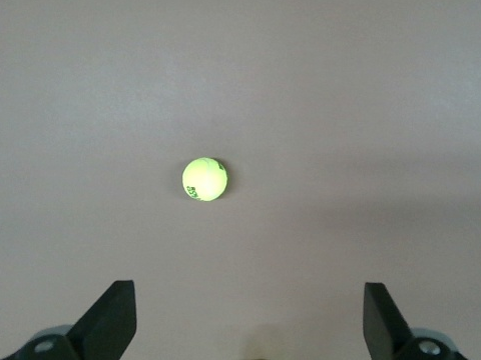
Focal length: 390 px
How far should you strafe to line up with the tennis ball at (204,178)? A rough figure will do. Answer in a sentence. Measured sideways from the fingers, the position of the tennis ball at (204,178) is 0.09 m left.
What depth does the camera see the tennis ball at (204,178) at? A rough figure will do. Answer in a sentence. The estimated depth of the tennis ball at (204,178) from the camera is 0.58 m.
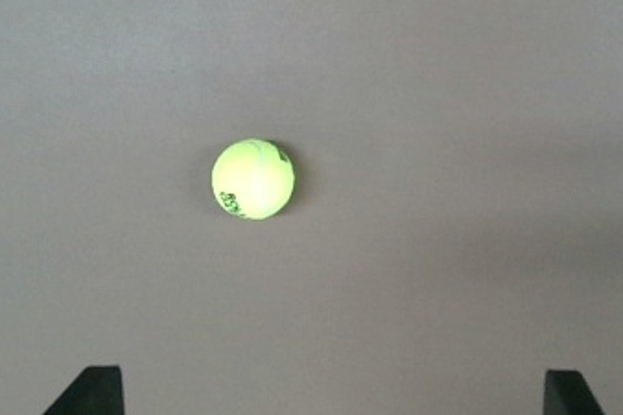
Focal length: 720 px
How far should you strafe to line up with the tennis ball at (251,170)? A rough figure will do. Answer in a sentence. Measured sideways from the fingers, the position of the tennis ball at (251,170) is 0.09 m left.
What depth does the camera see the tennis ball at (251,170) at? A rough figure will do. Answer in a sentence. The estimated depth of the tennis ball at (251,170) from the camera is 0.58 m.
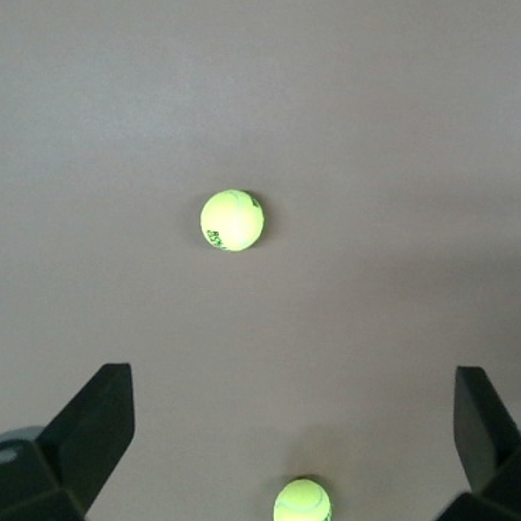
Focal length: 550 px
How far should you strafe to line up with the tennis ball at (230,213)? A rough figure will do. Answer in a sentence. Measured sideways from the fingers, the position of the tennis ball at (230,213) is 0.09 m left.
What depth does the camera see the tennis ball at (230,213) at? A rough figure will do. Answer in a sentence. The estimated depth of the tennis ball at (230,213) from the camera is 0.58 m.
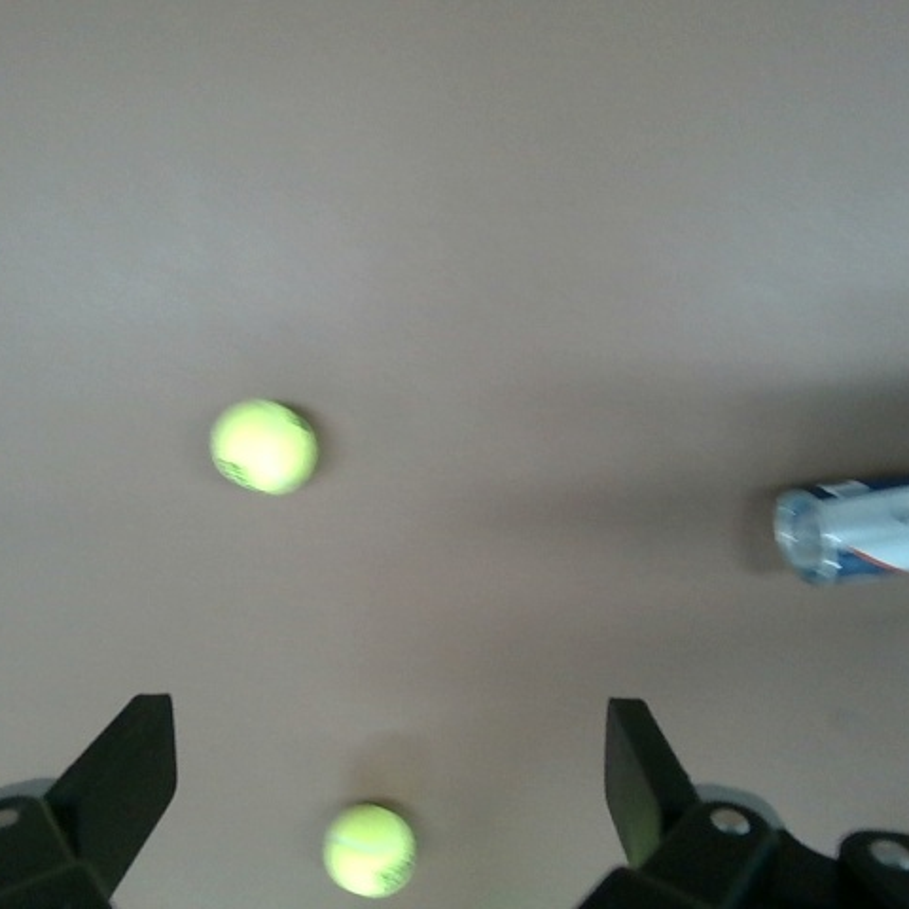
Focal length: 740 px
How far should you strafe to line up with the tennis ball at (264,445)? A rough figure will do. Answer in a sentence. Measured sideways from the fingers, the position of the tennis ball at (264,445) is 0.11 m left.
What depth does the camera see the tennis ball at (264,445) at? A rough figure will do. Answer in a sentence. The estimated depth of the tennis ball at (264,445) from the camera is 0.53 m.
